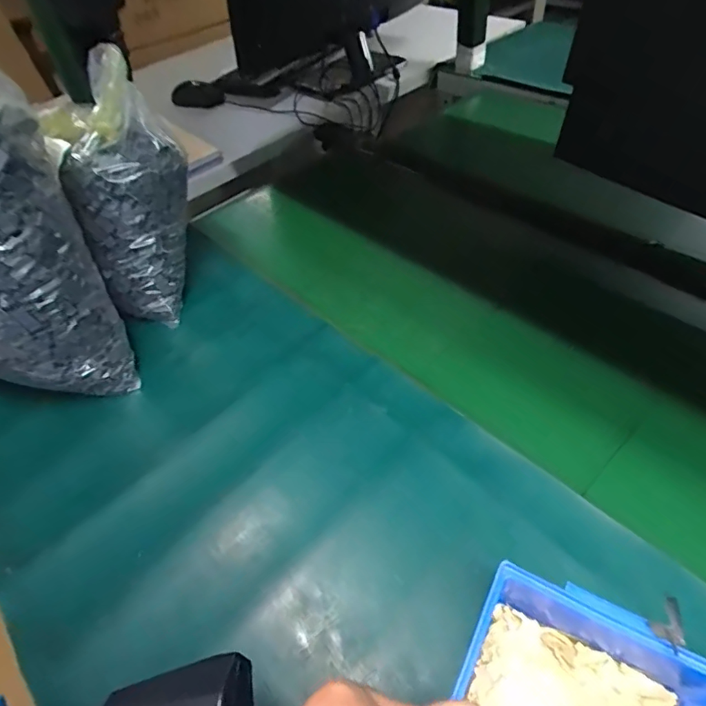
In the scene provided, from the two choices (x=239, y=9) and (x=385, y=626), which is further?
(x=239, y=9)

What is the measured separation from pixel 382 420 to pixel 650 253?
39.8 cm

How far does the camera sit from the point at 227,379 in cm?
47.2

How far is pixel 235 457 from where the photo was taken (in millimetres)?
412

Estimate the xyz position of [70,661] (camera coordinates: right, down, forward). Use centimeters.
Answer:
(-19.4, 21.2, 32.6)

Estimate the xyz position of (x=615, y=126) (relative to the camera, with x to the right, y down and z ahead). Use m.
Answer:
(0.267, -0.230, 0.482)

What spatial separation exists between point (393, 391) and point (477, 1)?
32.91 inches

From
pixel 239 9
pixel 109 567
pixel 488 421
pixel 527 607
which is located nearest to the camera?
pixel 527 607

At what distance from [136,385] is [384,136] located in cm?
77.8

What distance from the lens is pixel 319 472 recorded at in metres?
0.393

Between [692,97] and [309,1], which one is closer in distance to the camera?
[692,97]

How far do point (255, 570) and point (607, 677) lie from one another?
0.768 ft

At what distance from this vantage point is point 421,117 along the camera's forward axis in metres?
1.034

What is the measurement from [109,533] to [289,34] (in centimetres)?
85.9

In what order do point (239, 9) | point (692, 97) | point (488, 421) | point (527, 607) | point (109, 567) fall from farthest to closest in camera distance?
point (239, 9) > point (488, 421) > point (692, 97) > point (109, 567) > point (527, 607)

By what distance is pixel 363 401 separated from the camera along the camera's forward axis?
43.1 centimetres

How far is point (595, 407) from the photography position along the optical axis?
1.958ft

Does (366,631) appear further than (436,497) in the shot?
No

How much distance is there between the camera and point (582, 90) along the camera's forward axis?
518 mm

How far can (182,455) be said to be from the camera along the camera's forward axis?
425mm

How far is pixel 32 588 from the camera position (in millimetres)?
350

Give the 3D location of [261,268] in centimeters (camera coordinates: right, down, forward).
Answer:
(-10.9, -10.1, 56.8)

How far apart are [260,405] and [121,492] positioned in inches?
5.42
